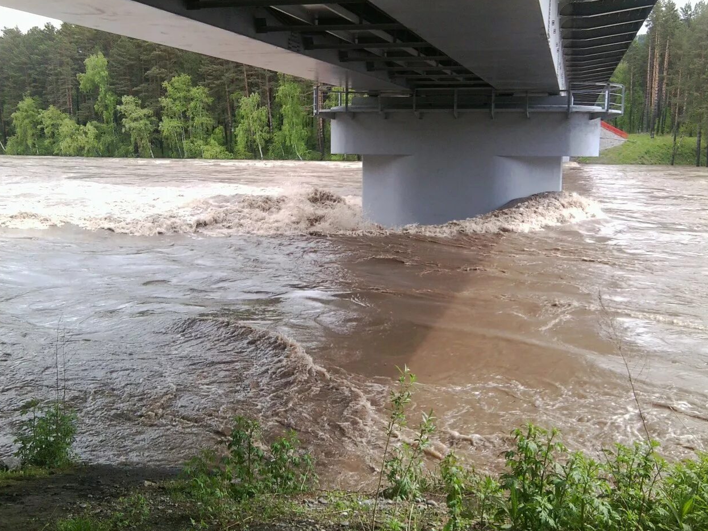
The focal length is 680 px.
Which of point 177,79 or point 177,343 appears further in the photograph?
point 177,79

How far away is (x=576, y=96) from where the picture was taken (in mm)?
26853

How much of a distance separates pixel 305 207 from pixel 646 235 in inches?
411

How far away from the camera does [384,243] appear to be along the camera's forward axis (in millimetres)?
16999

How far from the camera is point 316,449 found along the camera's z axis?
19.9 feet

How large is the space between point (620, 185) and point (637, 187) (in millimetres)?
2131

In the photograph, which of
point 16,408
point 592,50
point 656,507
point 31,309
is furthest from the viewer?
point 592,50

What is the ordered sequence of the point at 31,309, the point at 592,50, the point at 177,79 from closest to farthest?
the point at 31,309
the point at 592,50
the point at 177,79

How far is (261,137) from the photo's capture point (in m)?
70.8

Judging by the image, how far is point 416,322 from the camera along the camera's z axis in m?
10.1

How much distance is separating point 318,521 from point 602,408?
13.1 feet

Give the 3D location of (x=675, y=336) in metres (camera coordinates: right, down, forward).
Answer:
(4.32, 0.96, 9.14)

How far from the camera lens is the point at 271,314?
34.4ft

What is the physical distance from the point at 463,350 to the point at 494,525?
16.8 feet

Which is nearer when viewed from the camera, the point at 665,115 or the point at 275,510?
the point at 275,510

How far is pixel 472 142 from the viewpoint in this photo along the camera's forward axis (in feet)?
61.9

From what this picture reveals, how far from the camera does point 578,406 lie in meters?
6.94

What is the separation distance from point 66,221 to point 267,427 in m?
17.1

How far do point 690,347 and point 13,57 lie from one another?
8739 centimetres

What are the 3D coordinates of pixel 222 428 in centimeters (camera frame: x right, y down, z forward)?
(-125, 155, 647)

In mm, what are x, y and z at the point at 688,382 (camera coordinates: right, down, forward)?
(3695, 1294, 7507)

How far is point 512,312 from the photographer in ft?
34.4

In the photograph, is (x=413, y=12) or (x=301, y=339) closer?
(x=413, y=12)
